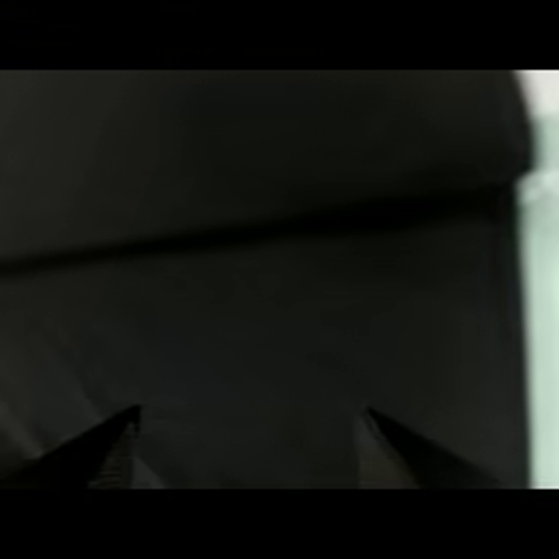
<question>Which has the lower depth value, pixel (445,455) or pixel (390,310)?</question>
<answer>pixel (445,455)</answer>
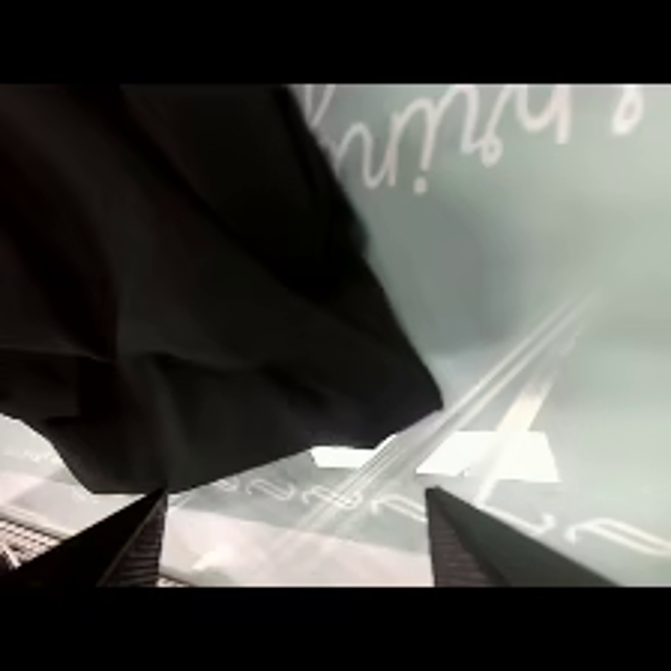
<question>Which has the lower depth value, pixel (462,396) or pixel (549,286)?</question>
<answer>pixel (549,286)</answer>
